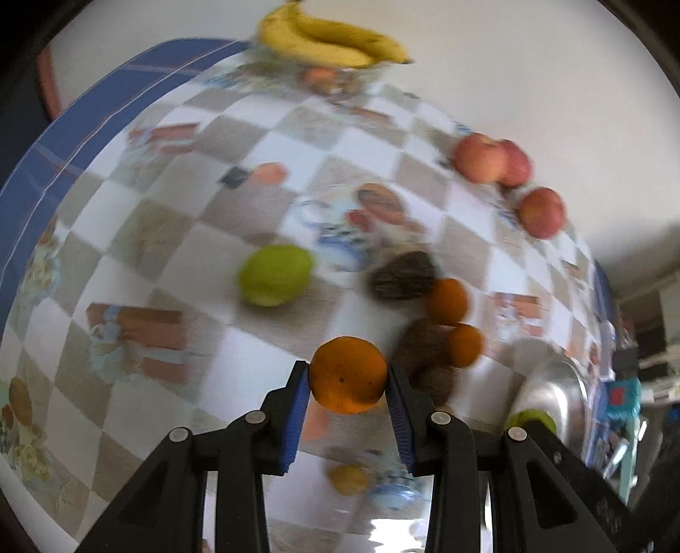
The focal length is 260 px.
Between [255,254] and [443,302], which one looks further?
[443,302]

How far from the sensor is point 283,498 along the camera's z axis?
5.50 inches

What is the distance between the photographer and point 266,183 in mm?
201

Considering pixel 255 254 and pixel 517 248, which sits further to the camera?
pixel 517 248

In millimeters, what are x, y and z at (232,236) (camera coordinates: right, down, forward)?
(-85, -48, 182)

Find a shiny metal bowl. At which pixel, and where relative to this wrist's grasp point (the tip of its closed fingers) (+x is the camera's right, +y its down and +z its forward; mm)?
(552, 383), offset (262, 70, 108)

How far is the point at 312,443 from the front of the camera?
6.21 inches

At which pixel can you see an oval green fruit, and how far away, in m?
[273, 274], 0.149 m

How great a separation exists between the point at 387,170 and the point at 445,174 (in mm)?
84

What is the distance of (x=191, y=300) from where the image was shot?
16.0 cm

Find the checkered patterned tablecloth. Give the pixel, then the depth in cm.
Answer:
(127, 238), 15.3 cm

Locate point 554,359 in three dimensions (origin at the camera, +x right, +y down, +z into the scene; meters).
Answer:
(0.231, 0.066, 0.212)

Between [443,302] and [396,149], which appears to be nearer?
[443,302]

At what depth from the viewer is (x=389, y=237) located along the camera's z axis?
221mm

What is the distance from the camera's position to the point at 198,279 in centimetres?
16.6

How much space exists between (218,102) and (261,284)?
0.25 meters

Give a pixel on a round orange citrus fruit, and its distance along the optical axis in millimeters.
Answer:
(347, 374), 105 millimeters

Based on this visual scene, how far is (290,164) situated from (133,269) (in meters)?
0.16

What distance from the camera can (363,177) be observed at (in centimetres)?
23.0

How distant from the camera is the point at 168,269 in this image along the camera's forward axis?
0.524ft

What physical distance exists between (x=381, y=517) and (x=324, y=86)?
457 millimetres
